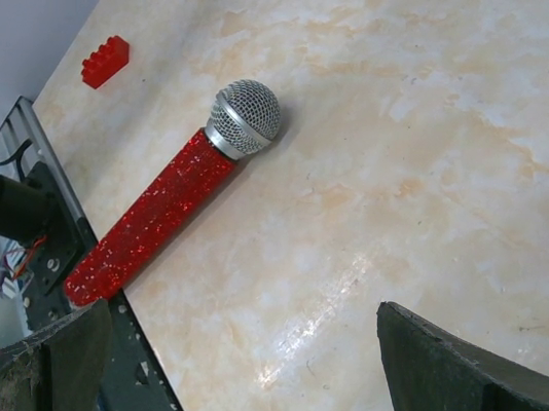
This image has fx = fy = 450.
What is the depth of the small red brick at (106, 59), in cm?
54.8
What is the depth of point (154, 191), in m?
0.341
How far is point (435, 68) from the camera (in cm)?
27.0
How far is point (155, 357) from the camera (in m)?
0.345
